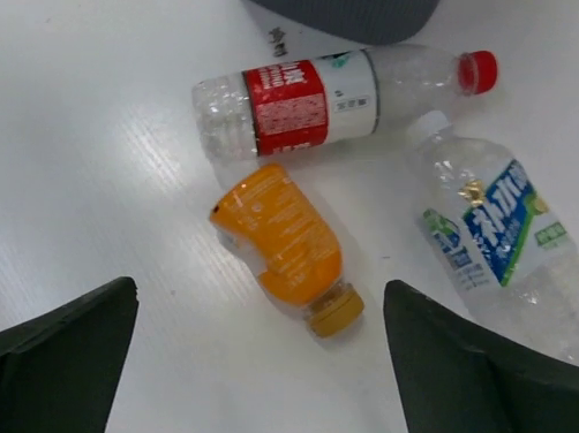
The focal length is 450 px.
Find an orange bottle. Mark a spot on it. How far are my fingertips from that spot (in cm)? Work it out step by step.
Where the fingertips would meet: at (257, 289), depth ≈ 14.9 cm
Orange bottle: at (267, 214), depth ≈ 28.5 cm
Forward = object depth - fingertip depth = 28.5 - 14.9 = 13.6 cm
Right of the fingertips ≈ 0.0 cm
Down from the fingertips ≈ -3.0 cm
Straight-line distance = sqrt(forward^2 + right^2 + down^2) = sqrt(13.6^2 + 0.0^2 + (-3.0)^2) = 13.9 cm
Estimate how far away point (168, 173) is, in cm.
35.7
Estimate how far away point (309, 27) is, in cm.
39.4
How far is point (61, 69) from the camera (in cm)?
38.1
